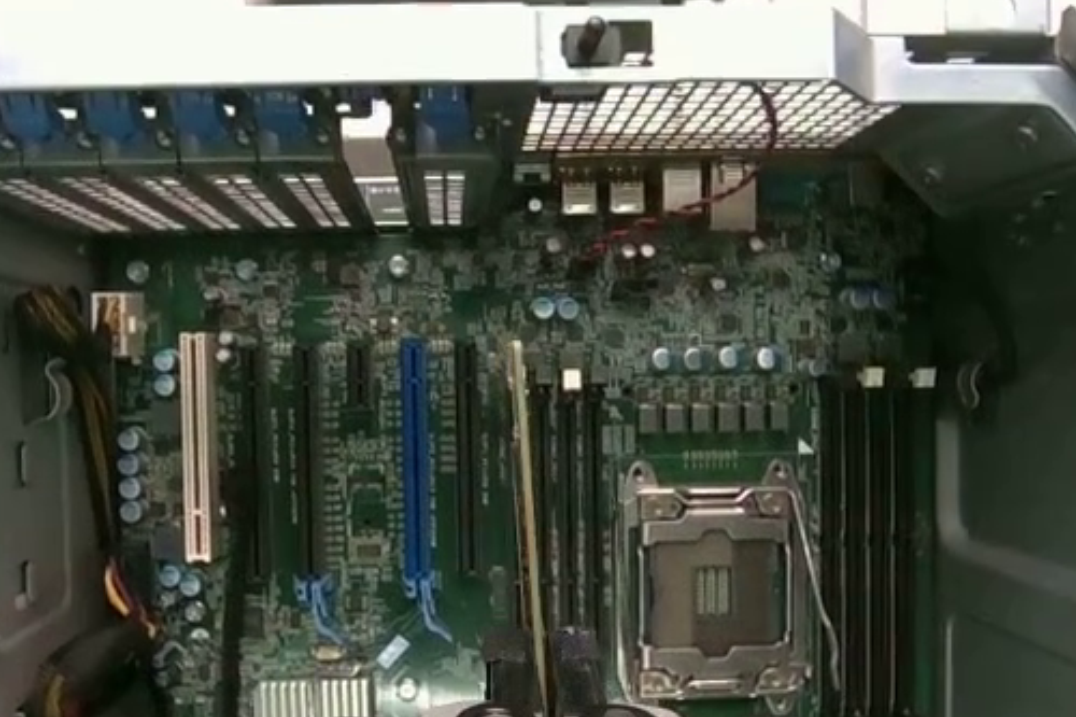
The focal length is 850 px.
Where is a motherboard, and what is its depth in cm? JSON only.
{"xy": [330, 442], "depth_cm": 33.1}
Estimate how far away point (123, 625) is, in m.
0.273
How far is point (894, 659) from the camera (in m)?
0.337
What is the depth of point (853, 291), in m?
0.332
